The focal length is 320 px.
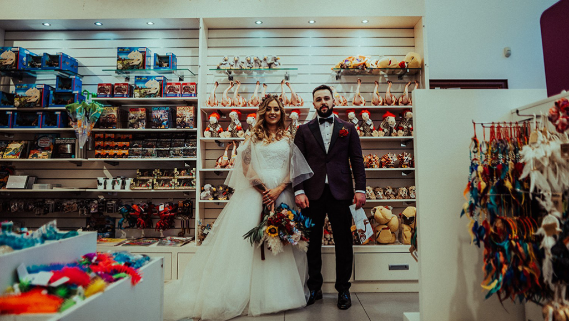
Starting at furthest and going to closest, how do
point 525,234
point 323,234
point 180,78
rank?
1. point 180,78
2. point 323,234
3. point 525,234

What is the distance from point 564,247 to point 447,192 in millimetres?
588

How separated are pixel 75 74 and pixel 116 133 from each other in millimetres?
883

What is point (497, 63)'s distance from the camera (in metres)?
3.89

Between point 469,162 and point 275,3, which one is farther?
point 275,3

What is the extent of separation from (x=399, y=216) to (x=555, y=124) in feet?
7.53

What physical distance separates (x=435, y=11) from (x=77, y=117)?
4.33 m

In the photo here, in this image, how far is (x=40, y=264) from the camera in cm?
137

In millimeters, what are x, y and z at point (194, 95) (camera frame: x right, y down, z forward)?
(-998, -714, 3572)

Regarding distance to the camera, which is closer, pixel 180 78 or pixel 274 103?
pixel 274 103

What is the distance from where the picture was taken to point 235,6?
359 cm

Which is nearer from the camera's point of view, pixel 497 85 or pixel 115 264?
pixel 115 264

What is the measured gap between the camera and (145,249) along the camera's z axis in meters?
3.20

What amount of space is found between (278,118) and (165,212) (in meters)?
1.68

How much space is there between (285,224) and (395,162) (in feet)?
5.29

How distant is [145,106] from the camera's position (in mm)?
3845

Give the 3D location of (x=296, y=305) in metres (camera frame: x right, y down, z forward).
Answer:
(0.09, 1.09, 2.40)

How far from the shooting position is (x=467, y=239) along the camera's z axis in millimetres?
1695

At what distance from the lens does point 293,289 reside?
95.7 inches

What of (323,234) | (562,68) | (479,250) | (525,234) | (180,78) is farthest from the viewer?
(180,78)

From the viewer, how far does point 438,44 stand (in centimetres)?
392

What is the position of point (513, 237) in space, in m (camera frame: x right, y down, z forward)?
(0.98, 0.33, 1.34)

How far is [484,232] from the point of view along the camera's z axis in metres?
1.42
